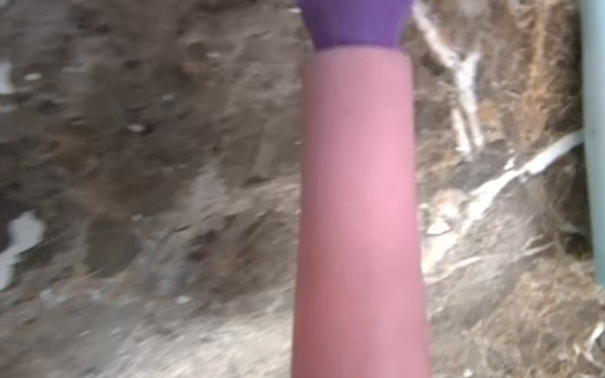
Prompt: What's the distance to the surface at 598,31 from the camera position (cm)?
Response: ~15.3 centimeters

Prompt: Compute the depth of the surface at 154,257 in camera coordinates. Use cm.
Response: ~15.5 centimeters

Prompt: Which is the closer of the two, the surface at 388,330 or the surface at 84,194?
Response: the surface at 388,330

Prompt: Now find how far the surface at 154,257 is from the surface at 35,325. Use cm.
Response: ~3.9 centimeters

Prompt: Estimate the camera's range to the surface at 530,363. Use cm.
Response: ~17.8 centimeters

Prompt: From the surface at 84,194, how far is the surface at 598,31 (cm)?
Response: ~16.7 centimeters

